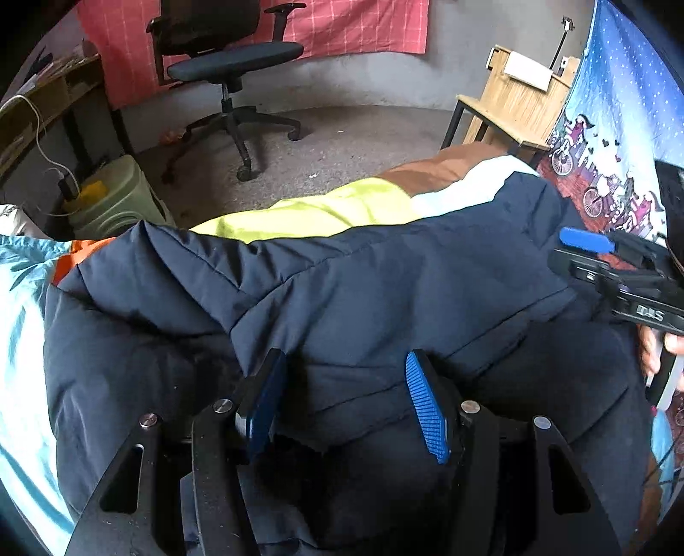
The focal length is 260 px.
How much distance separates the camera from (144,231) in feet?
0.349

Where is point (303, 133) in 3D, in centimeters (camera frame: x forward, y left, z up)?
(117.2, 21.2, 80.9)

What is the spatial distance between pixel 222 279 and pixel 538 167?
1120 millimetres

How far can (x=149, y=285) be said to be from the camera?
0.110m

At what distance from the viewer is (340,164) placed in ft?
3.483

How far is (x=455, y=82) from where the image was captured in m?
1.378

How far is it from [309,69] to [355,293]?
157.8cm

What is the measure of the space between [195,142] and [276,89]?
576 millimetres

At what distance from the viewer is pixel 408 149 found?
1.223 meters

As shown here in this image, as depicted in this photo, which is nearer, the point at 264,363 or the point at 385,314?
the point at 264,363

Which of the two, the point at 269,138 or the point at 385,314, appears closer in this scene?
the point at 385,314

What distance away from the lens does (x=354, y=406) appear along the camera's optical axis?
0.353 ft

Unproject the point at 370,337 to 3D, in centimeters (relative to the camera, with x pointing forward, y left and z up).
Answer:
(11.8, -1.2, -2.2)

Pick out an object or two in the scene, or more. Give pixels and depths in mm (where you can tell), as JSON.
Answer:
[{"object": "black office chair", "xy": [235, 64]}, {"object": "blue printed cloth", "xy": [620, 128]}, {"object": "wooden desk", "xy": [513, 107], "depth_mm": 776}, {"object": "pale green plastic stool", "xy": [116, 197]}, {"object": "cluttered desk", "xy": [43, 107]}, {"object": "large navy padded jacket", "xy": [385, 278], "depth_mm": 126}]

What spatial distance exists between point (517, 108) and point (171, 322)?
4.446 ft

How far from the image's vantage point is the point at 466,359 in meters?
0.117

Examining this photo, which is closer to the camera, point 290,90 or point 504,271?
point 504,271

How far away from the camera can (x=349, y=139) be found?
1.191 m
